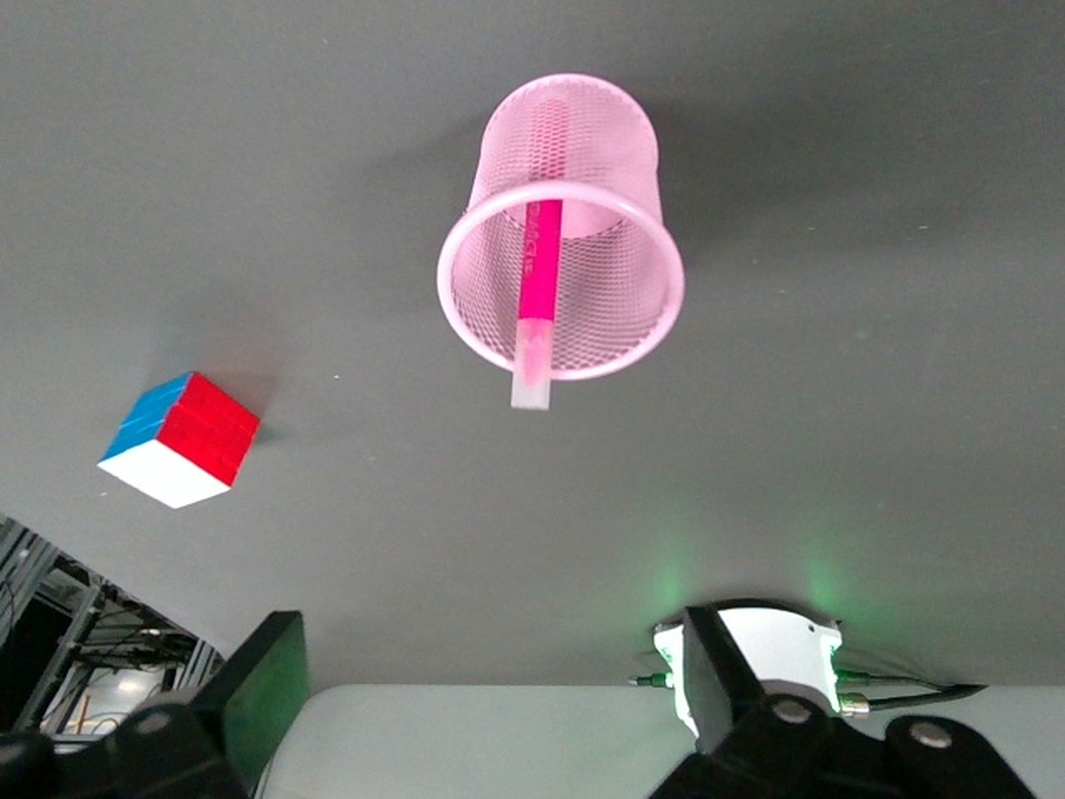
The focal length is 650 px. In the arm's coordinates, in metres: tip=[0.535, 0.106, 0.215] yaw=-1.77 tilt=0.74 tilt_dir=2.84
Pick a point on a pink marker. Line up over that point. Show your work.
Pink marker: pixel (536, 283)
Spot straight below the gripper: (539, 324)
Gap right in the image ≈ -0.002 m
Gap up in the image ≈ 0.011 m
Image right, in the arm's axes = (cos(yaw), sin(yaw)) = (cos(-1.77), sin(-1.77)) = (-0.198, -0.980)
Image up, in the arm's axes = (-sin(yaw), cos(yaw)) = (0.980, -0.198)
Move = gap right × image right + gap up × image up = -0.002 × (-0.198, -0.980) + 0.011 × (0.980, -0.198) = (0.011, 0.000) m
Target = tip + move = (0.535, 0.106) + (0.011, 0.000) = (0.546, 0.106) m
Length of the move = √(0.011² + 0.000²) = 0.011 m
Lined up before the move (within 0.02 m)? 0.011 < 0.02, so yes
